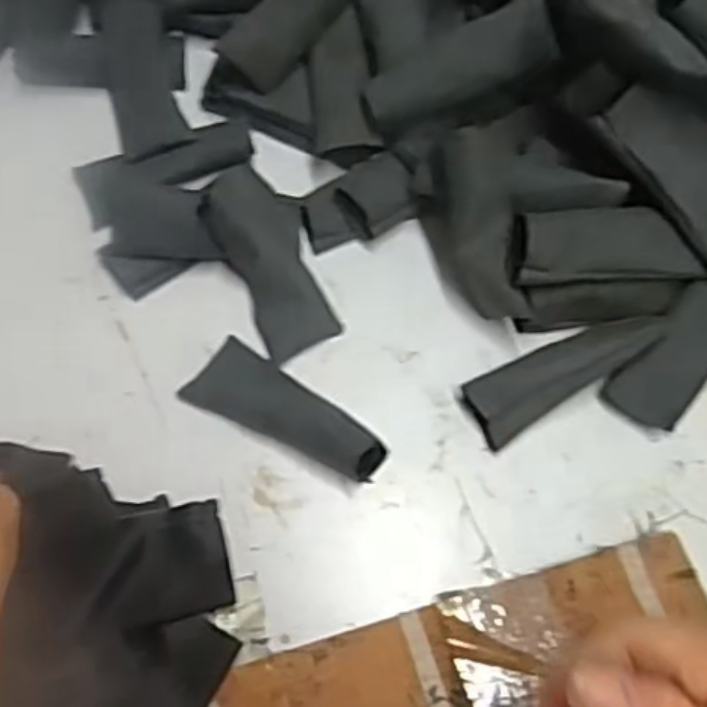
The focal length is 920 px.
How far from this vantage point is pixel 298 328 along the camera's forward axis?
1.616 feet

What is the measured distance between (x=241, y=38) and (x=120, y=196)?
0.114 metres

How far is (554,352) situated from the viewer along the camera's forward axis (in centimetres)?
48.0

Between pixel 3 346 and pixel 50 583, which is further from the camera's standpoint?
pixel 3 346

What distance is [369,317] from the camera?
1.668 feet

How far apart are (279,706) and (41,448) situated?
17.8 centimetres

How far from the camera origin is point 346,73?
0.526 metres

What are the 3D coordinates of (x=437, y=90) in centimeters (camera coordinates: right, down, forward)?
(4.6, -14.4, 50.9)

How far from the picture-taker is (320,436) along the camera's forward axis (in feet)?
1.486

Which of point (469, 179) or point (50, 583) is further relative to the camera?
point (469, 179)

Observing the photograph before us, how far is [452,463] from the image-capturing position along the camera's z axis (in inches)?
18.57

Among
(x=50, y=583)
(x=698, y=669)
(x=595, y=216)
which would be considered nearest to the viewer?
(x=698, y=669)

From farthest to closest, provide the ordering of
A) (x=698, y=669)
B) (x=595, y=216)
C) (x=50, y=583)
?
1. (x=595, y=216)
2. (x=50, y=583)
3. (x=698, y=669)

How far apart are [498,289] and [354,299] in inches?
3.21

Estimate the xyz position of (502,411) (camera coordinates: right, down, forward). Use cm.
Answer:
(7.4, 2.9, 46.2)

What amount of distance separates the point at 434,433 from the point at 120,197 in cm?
22.4

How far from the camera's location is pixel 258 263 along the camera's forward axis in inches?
19.24

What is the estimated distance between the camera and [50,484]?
17.53 inches

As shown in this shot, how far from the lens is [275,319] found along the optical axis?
19.42 inches

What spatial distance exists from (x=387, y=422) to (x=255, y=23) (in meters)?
0.238

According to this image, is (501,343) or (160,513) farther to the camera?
(501,343)

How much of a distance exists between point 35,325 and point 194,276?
0.304ft

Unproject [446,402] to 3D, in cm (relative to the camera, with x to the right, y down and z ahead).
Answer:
(4.9, 2.6, 48.8)
